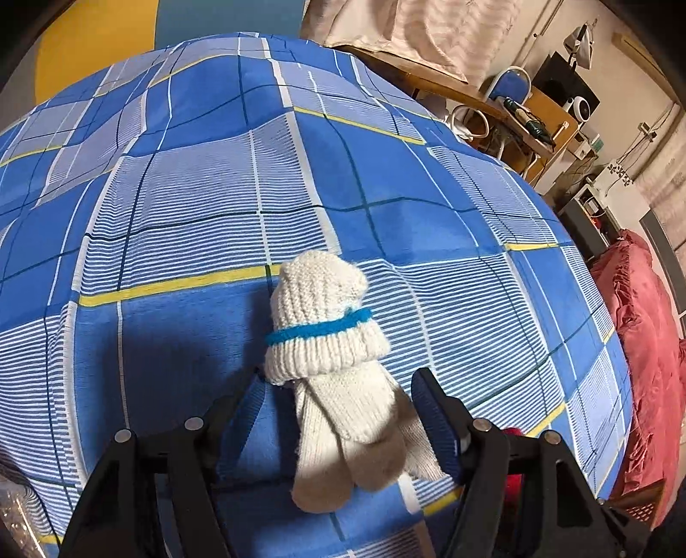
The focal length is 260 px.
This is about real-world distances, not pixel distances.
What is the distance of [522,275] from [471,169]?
158mm

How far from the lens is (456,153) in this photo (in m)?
0.283

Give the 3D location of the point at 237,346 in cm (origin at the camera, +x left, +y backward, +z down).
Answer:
(5.0, -12.5, 2.3)

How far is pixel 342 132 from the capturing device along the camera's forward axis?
7.87 inches

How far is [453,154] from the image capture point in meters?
0.278

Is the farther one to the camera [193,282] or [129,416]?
[193,282]

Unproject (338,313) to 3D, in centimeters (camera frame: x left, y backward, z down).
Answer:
(-0.1, -9.7, 0.5)

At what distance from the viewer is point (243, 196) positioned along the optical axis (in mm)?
168

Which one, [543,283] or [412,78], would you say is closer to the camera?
[543,283]

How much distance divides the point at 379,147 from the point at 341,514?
275 millimetres

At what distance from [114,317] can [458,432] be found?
0.567ft

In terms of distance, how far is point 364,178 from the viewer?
0.186 metres

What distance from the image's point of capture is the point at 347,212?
18.2cm

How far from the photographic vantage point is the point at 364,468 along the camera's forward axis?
95 mm

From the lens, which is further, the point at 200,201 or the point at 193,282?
the point at 200,201

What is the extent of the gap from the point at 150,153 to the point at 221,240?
0.487 feet

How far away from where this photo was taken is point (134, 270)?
12.5 centimetres
